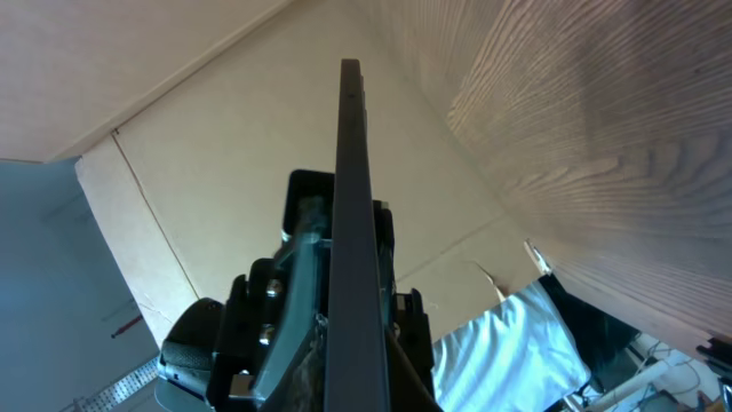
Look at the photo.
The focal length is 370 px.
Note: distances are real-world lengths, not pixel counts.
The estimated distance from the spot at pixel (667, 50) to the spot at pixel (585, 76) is 7.7 centimetres.
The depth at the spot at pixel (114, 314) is 221.8 centimetres.
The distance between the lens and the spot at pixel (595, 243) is 46.4 centimetres.
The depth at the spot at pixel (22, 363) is 225.7 centimetres.
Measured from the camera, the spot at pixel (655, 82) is 22.8 centimetres away.
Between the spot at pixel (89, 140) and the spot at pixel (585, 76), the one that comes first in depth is the spot at pixel (585, 76).
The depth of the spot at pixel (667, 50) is 20.8 centimetres.
